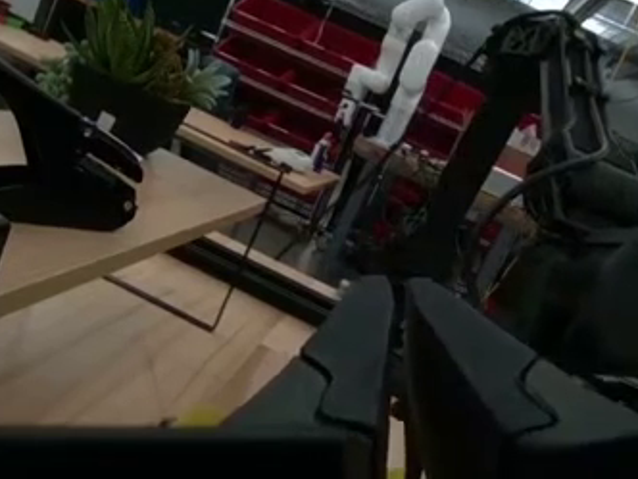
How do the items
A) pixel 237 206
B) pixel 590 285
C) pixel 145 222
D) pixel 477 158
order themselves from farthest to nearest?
pixel 477 158
pixel 237 206
pixel 145 222
pixel 590 285

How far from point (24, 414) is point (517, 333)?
33.1 cm

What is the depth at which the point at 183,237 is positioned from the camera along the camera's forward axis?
43.4 cm

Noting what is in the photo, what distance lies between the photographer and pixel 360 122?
243.7 centimetres

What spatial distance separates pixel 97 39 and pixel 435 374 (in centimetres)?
51.4

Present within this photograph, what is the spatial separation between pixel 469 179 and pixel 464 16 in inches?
160.61

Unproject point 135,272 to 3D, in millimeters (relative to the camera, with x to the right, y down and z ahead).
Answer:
(-203, 35, 705)

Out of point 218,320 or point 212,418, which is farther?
point 218,320

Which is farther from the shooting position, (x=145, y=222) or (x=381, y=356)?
(x=145, y=222)

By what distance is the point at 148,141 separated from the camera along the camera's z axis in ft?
1.855

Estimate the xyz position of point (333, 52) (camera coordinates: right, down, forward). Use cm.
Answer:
(9.3, -116.8, 383.6)

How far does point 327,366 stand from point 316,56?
3921 mm

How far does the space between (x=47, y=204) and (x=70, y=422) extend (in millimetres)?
181

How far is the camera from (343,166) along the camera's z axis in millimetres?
2484

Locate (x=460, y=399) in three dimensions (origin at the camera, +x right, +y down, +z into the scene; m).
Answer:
(0.017, 0.019, 0.074)

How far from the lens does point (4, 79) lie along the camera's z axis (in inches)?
11.61

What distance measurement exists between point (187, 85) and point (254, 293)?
32.1 cm

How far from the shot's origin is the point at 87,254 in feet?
1.060

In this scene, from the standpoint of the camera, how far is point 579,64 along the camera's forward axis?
519 millimetres

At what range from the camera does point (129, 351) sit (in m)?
0.552

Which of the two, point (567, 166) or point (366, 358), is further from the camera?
point (567, 166)

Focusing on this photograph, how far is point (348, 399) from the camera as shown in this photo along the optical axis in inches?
2.57

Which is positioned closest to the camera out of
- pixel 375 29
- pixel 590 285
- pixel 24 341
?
pixel 590 285
